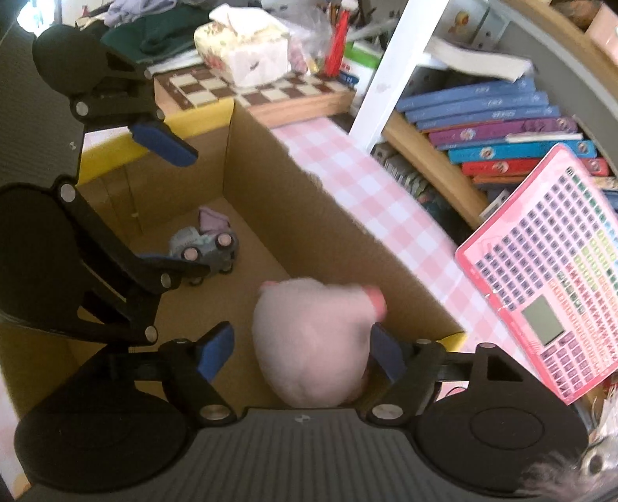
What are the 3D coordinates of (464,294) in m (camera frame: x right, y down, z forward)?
(0.193, 0.053, 0.326)

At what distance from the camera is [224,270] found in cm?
25.4

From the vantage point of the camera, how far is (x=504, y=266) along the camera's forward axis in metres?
0.31

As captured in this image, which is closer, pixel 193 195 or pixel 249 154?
pixel 249 154

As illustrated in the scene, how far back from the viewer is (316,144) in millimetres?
395

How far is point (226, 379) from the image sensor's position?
0.687 ft

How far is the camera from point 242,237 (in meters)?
0.28

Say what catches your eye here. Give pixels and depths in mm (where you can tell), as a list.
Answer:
- yellow cardboard box (114,153): 162 mm
- pink plush (310,334)
- chessboard (248,94): 340 mm
- pink checked cloth (369,184): 378 mm
- small blue-and-purple toy truck (208,243): 222 mm
- pink toy keyboard (546,271): 277 mm

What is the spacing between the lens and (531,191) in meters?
0.27

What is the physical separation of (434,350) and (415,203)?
13.05 inches

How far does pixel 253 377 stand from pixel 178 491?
0.645 feet

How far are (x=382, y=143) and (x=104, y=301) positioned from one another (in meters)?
0.44

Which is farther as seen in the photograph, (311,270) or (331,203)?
(311,270)

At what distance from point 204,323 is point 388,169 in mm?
375

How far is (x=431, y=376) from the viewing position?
0.233 feet

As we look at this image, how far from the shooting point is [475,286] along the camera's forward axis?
13.28 inches

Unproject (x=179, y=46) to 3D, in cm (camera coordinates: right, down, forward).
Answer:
(-20.5, -33.1, 35.4)
